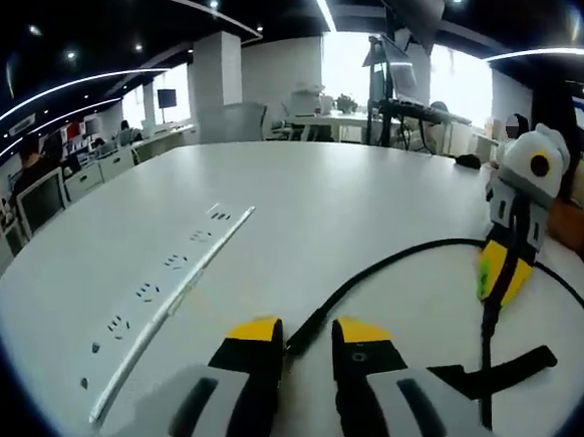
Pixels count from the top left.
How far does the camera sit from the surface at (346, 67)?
Roughly 3.359 metres.
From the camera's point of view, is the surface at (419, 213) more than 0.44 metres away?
No.
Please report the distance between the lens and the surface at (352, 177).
Roughly 0.336 metres.
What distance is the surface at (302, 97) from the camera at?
Roughly 1.842 metres.
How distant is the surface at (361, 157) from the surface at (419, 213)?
Roughly 0.256 metres.
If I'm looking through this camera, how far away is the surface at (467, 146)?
Roughly 3.176 metres.
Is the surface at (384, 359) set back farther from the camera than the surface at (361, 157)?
No.
